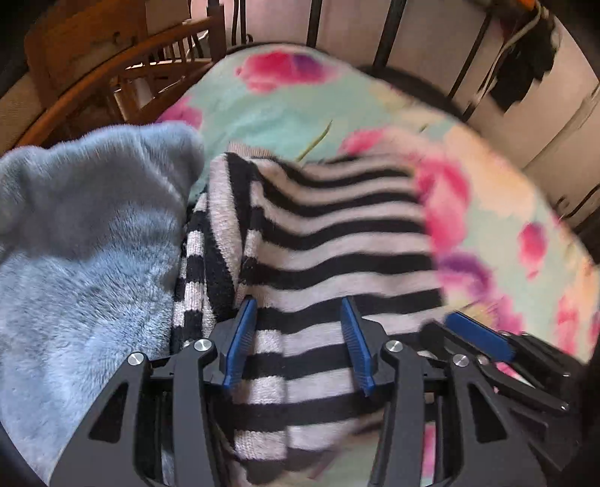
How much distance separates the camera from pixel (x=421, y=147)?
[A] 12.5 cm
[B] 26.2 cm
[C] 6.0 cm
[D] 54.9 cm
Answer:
B
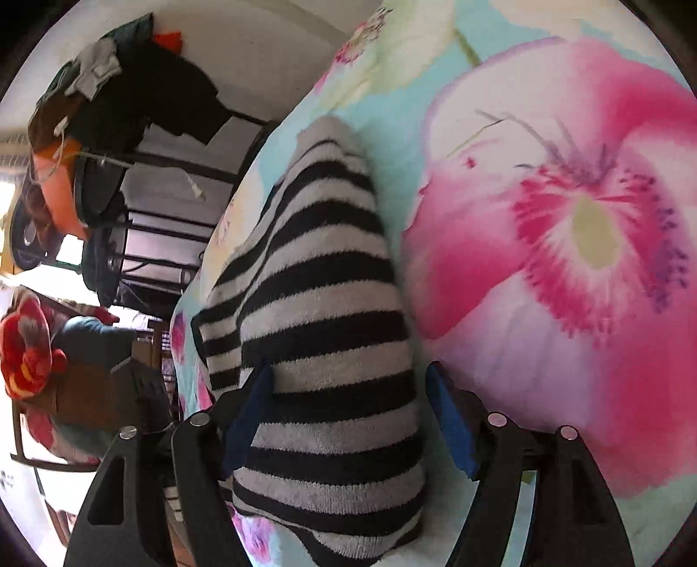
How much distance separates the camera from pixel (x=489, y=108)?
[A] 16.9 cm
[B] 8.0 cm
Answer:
B
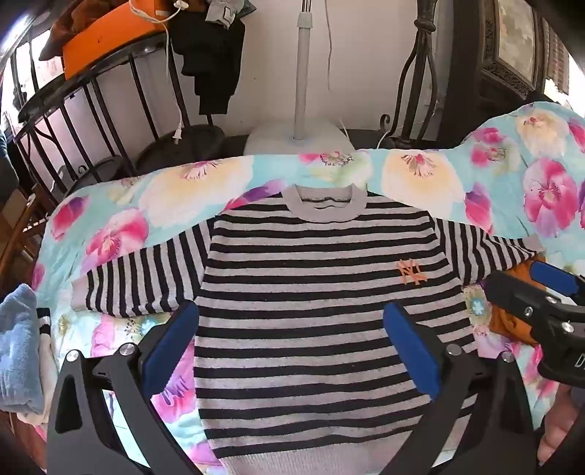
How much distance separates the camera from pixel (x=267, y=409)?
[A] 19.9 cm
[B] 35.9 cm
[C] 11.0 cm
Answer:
A
